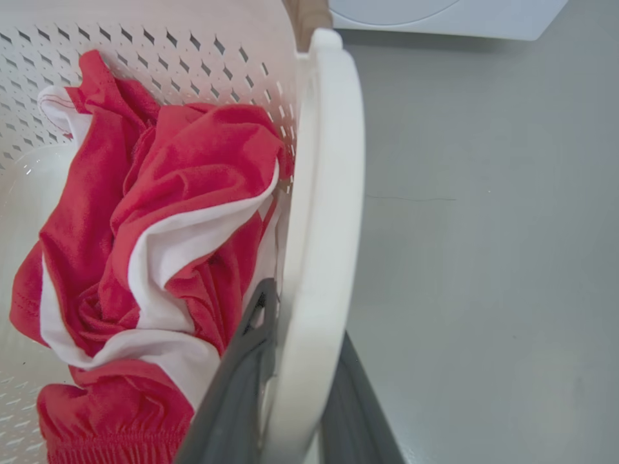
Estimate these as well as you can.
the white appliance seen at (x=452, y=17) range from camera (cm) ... 19.1
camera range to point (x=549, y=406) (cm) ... 18.6
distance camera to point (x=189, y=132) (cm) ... 12.1
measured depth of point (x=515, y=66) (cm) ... 22.8
